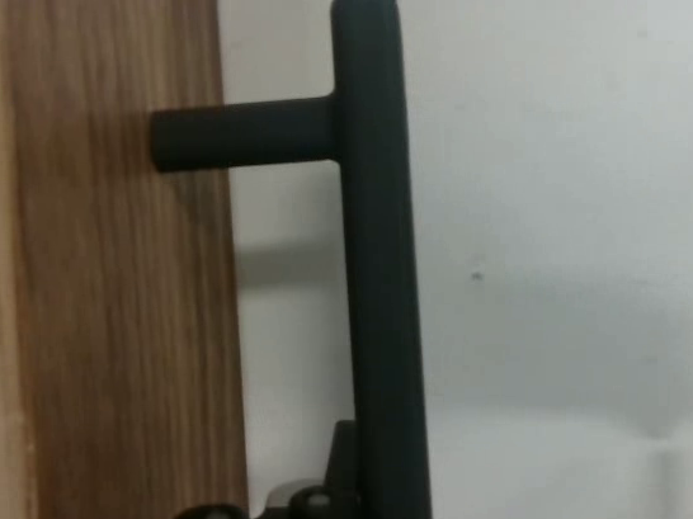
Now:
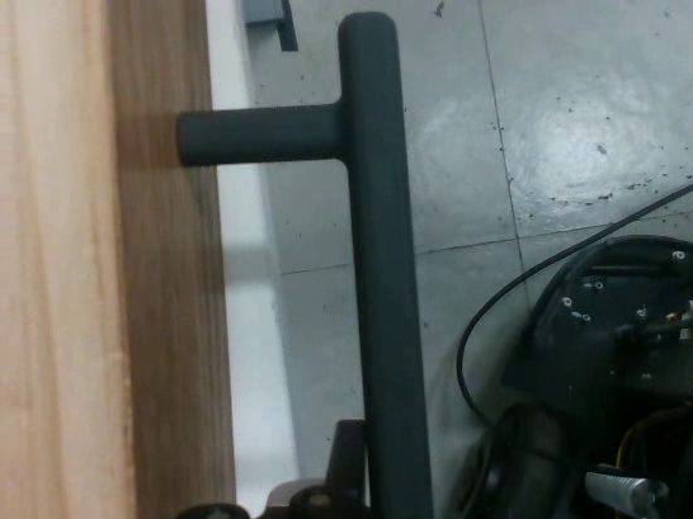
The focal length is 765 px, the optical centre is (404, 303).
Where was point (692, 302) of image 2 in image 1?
out of view
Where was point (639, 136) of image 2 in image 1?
out of view
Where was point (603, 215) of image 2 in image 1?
out of view
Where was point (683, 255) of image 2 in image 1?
out of view
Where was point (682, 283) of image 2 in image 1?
out of view
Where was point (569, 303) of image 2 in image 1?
out of view
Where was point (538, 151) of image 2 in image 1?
out of view
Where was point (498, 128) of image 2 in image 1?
out of view
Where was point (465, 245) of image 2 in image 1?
out of view
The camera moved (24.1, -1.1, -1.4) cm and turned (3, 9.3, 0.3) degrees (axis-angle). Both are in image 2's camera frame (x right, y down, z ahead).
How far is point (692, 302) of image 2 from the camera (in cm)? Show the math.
Match in image 1: out of view, so can't triangulate
Estimated depth ≈ 68.7 cm
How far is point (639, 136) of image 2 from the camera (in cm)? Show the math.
Match in image 1: out of view, so can't triangulate
Estimated depth ≈ 85.8 cm
